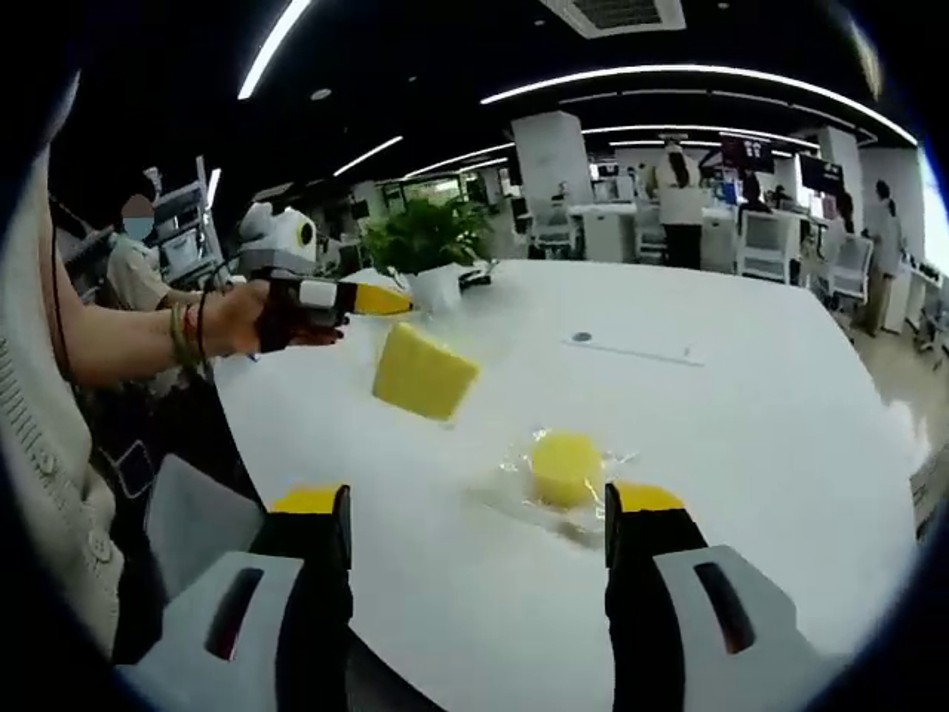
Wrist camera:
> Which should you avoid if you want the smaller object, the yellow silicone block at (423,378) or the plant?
the plant
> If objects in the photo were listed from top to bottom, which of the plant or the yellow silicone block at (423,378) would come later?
the yellow silicone block
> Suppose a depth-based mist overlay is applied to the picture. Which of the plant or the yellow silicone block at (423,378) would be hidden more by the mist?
the plant
